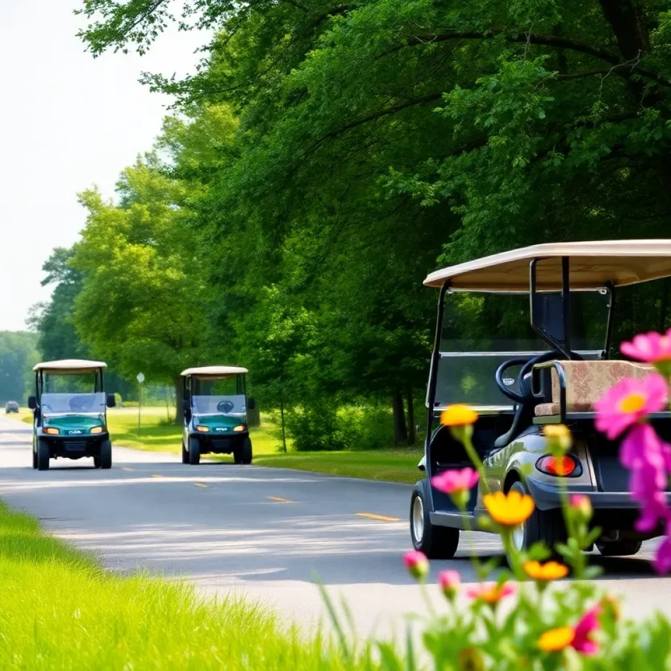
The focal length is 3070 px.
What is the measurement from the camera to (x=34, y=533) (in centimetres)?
2933

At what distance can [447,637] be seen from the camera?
5.97 m

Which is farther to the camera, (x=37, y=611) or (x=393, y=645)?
(x=37, y=611)

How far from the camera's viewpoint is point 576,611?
232 inches

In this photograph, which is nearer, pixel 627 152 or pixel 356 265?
pixel 627 152

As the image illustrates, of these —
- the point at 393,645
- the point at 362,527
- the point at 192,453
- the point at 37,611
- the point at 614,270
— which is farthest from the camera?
the point at 192,453

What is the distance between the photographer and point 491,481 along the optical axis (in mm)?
22470

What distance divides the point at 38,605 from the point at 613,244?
702 centimetres

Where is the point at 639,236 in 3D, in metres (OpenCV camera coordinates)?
(4.71, -1.54, 47.58)

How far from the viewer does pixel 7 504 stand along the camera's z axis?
41.2 meters

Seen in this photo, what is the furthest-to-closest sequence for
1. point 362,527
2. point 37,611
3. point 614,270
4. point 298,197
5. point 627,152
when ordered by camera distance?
point 298,197, point 627,152, point 362,527, point 614,270, point 37,611

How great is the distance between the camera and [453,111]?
4070cm

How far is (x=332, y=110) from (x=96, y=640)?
1368 inches

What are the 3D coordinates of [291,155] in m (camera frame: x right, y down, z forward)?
(-0.71, -2.94, 50.25)

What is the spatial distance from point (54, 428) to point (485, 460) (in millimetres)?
49646

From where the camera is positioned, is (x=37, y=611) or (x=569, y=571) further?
(x=569, y=571)

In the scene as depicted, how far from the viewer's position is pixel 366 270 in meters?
57.0

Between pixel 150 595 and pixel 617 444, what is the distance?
15.4 ft

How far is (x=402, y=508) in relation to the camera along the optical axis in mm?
38157

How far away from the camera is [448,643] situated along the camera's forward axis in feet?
19.5

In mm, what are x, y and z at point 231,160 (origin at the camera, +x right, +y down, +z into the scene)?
(-1951, -3293, 57741)

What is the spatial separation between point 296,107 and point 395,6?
7629 mm

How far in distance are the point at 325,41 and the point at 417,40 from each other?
1881 millimetres
